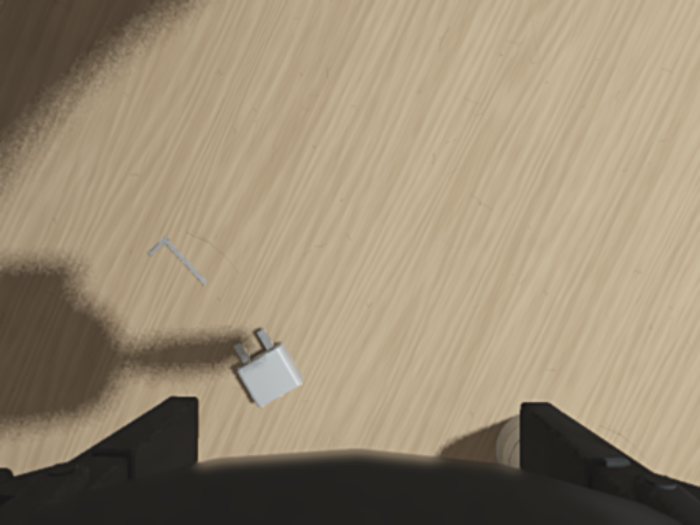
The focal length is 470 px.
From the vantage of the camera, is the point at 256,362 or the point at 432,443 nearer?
the point at 256,362

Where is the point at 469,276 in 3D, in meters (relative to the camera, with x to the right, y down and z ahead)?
(0.100, 0.012, 0.388)

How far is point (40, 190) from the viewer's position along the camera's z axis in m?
0.384

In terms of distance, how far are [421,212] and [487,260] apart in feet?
0.222

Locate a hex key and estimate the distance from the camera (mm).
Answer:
(179, 256), 383 mm

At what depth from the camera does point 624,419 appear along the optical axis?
1.292ft

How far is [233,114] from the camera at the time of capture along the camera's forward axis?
0.382 metres

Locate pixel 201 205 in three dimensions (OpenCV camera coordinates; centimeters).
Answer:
(-12.2, -4.7, 38.5)

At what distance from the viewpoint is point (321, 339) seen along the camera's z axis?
39.0 cm

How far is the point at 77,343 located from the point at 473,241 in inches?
13.43

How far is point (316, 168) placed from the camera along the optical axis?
0.384 meters

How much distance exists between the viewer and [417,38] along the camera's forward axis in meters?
0.381

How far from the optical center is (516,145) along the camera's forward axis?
1.261ft

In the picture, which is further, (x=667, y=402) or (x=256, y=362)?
(x=667, y=402)

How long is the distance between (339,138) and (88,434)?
32.5 cm

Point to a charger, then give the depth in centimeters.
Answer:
[268, 371], 37.0 centimeters

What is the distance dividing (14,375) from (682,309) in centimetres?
56.2

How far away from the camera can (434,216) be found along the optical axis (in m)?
0.386
